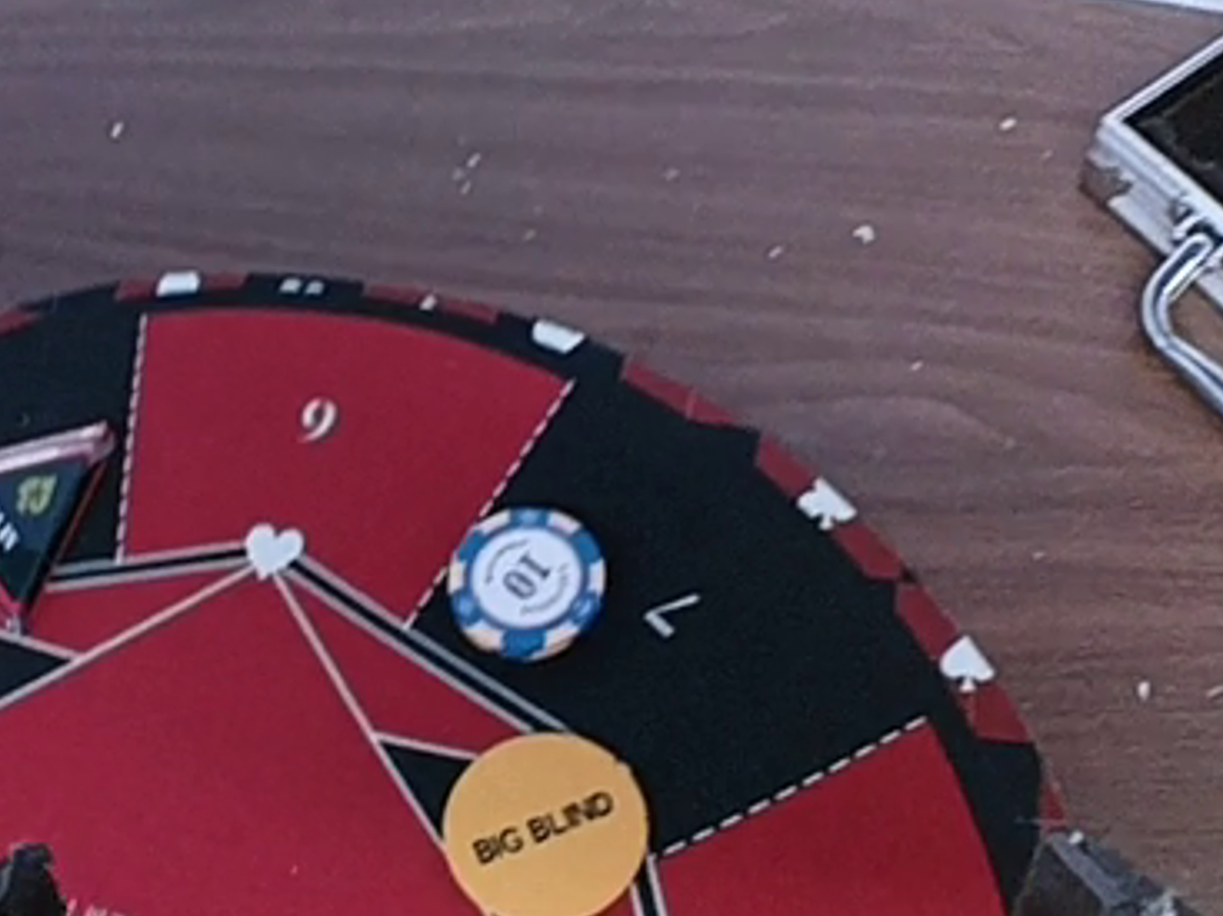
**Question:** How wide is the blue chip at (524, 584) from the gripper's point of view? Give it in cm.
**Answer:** Best guess: 4.0 cm.

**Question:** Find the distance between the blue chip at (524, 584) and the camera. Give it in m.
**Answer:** About 0.284 m.

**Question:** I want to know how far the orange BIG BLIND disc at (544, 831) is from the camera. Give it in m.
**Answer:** Roughly 0.251 m.

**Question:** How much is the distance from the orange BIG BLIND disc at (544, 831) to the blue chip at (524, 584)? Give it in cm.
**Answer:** About 6.4 cm.

